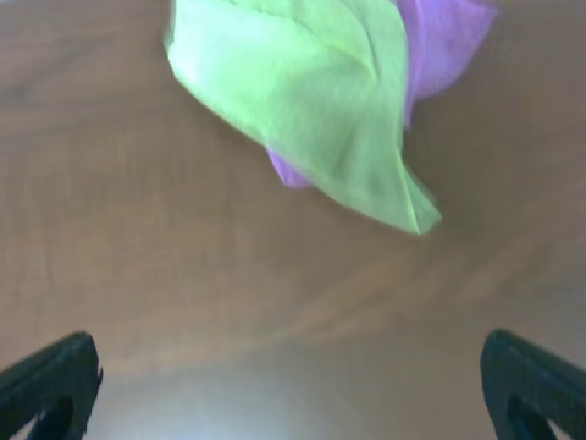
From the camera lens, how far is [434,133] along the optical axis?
30.9 cm

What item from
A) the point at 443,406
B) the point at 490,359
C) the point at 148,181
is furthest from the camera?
the point at 148,181

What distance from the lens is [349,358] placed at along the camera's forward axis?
272mm

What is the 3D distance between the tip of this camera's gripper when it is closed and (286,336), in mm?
187

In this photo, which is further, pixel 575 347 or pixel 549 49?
pixel 549 49

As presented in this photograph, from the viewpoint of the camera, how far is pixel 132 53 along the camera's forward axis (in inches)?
13.09

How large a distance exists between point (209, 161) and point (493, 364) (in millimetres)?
256

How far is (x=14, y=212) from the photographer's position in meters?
0.301

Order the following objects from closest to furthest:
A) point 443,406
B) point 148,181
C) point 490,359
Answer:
1. point 490,359
2. point 443,406
3. point 148,181

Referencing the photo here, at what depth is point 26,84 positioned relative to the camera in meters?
0.327

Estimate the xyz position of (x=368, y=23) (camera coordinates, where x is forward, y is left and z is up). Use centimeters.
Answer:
(27.3, -5.2, 13.6)

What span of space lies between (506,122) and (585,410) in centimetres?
29.4

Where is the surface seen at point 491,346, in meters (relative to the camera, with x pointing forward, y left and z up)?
(0.093, -0.046, -0.029)

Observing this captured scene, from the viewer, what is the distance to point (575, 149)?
303 millimetres

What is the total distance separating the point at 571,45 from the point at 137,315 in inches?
15.78

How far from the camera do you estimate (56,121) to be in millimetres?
319

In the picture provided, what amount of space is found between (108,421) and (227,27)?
0.933ft

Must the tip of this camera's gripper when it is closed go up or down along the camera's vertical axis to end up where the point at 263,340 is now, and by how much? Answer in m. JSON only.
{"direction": "down", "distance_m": 0.049}

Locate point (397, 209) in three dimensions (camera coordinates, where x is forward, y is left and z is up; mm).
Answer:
(290, -76, 8)

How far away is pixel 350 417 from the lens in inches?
10.37

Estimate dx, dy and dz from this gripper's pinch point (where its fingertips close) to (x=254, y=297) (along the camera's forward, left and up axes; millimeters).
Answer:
(188, 25, -21)

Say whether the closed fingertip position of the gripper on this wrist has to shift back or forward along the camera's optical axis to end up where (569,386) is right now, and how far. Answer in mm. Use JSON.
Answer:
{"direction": "back", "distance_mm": 27}

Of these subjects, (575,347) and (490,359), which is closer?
(490,359)

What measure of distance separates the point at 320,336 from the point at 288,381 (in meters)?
0.037

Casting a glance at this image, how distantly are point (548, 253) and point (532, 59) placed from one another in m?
0.159

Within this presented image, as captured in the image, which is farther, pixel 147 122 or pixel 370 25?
pixel 147 122

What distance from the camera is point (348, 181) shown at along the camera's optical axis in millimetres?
282
